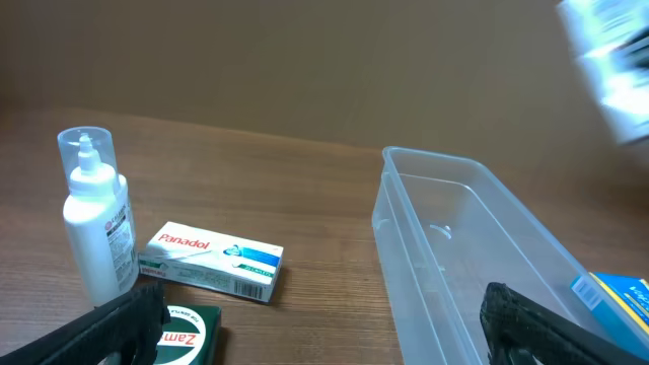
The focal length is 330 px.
Aiming the end effector at the small dark green cardboard box seen at 188,341 requires, in the camera image, a move down.
The forward offset of the small dark green cardboard box seen at 188,341 from the gripper's fingertips along the gripper's pointing direction is 8 cm.
In the left-right direction, the small dark green cardboard box seen at 188,341 is displaced from the claw by 9 cm left.
The side offset from the fingertips to the bottle seen at 97,216 works out to 15 cm left.
Measured at the fingertips, my distance to the Panadol box seen at 199,258 is 22 cm.
